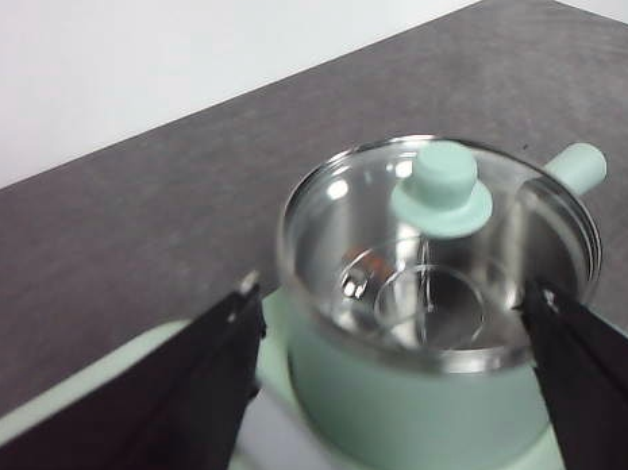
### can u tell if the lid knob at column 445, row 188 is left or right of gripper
The answer is right.

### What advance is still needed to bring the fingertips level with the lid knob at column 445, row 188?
That'd be 15.2 centimeters.

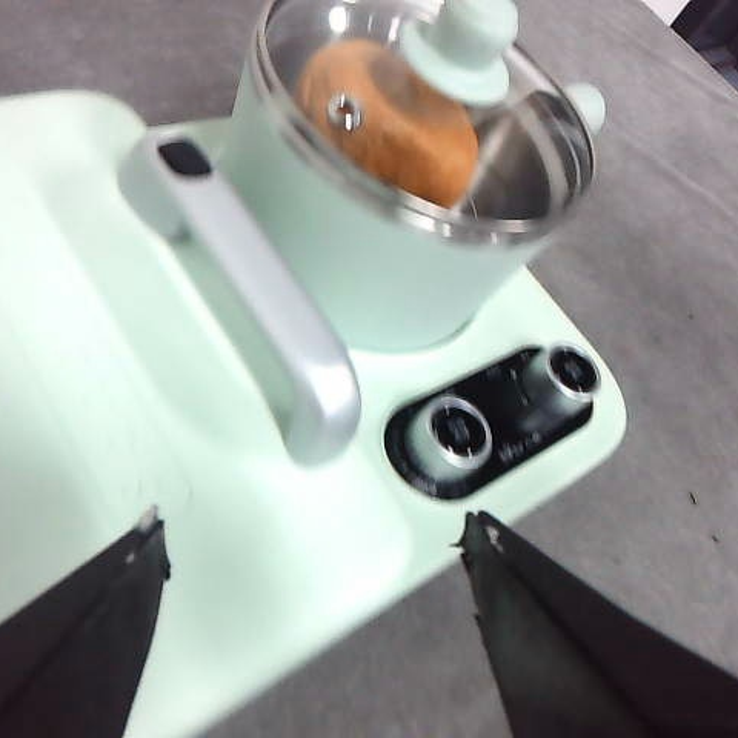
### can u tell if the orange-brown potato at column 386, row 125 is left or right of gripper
The answer is right.

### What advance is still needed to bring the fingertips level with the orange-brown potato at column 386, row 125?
That'd be 20.9 centimeters.

